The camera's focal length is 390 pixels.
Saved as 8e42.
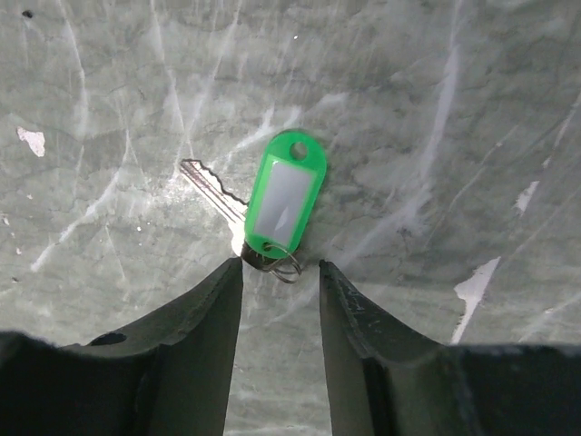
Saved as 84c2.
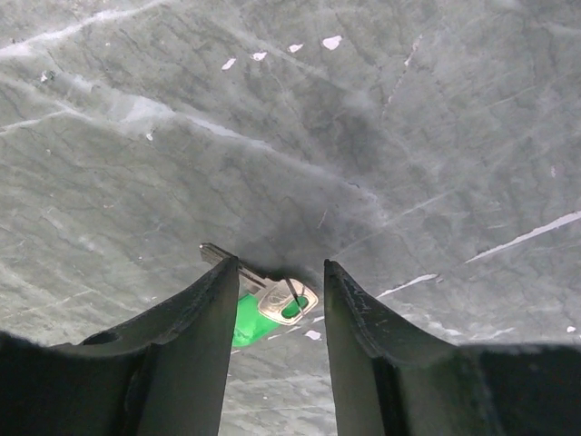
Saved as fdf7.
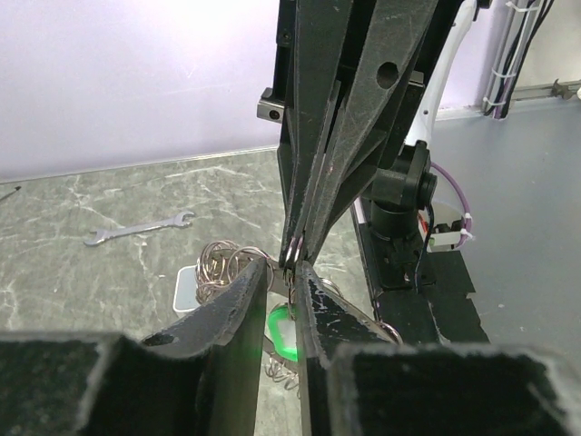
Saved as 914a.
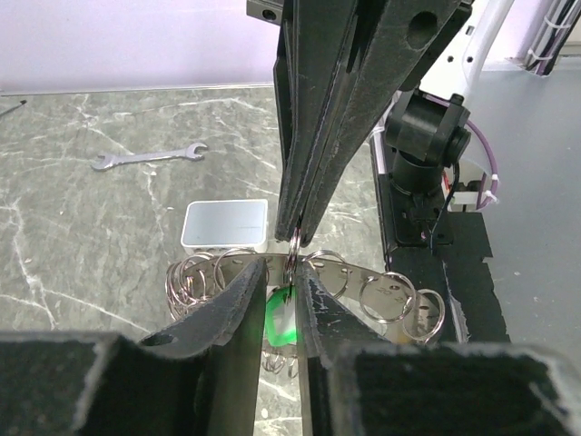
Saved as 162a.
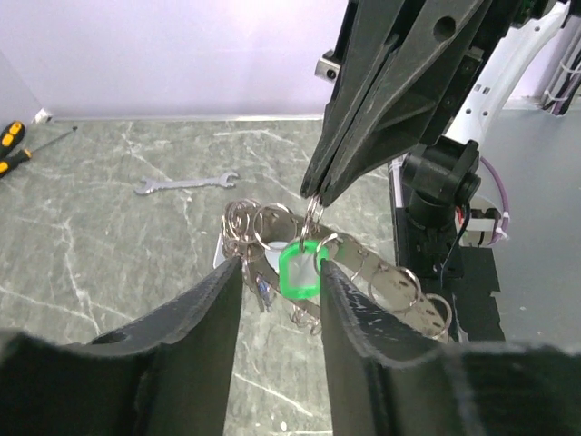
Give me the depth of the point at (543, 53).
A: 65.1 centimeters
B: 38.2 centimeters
A

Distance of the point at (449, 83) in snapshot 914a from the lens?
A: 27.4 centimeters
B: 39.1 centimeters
B

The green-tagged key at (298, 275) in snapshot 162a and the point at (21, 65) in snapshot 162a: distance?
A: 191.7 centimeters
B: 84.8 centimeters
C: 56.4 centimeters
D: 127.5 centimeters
B

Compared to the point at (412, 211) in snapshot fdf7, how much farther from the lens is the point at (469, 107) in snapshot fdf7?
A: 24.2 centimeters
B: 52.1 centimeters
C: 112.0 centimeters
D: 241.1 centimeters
A

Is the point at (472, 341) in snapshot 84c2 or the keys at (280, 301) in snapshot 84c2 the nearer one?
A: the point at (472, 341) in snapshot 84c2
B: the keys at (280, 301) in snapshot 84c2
B

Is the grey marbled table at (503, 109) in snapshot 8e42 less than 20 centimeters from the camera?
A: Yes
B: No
A

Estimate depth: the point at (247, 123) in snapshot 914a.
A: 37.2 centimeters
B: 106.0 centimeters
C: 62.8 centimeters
C

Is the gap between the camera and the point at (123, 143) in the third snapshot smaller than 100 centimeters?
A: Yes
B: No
A

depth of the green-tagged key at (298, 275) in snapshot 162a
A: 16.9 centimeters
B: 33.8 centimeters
A

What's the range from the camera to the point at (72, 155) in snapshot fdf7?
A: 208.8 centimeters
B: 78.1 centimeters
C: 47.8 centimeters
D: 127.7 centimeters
B

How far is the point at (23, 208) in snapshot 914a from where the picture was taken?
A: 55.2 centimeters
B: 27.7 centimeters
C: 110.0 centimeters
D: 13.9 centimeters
A

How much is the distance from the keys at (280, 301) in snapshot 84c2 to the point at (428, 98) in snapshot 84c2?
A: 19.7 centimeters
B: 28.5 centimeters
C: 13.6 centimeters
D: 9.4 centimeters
D

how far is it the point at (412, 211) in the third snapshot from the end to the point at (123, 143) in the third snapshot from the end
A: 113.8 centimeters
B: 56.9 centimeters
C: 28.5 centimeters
B

